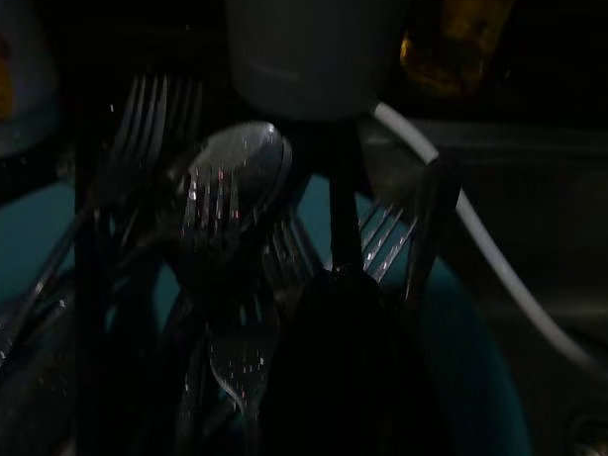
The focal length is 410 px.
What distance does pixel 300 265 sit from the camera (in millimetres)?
119

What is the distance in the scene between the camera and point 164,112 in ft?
0.613

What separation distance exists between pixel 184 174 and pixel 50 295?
0.171 feet

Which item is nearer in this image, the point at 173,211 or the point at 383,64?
the point at 173,211

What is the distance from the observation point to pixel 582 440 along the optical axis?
359 mm

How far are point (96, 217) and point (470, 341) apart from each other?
128 millimetres

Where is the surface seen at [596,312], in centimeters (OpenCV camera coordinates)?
(31.4, 9.1, 42.6)

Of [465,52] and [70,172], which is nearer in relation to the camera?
[70,172]

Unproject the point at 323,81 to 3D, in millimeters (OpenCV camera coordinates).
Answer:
(11, -87, 238)

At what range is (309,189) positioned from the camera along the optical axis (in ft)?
0.533

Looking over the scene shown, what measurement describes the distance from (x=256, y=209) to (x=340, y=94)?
0.147 metres

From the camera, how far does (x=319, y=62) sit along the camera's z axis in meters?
0.229

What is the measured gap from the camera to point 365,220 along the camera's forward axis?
0.421 ft

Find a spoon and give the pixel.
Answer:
[226, 181]

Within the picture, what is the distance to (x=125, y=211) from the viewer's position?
0.396ft

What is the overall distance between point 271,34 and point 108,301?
0.173 m

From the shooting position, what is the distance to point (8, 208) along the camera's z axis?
0.164 m

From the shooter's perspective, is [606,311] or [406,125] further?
[606,311]
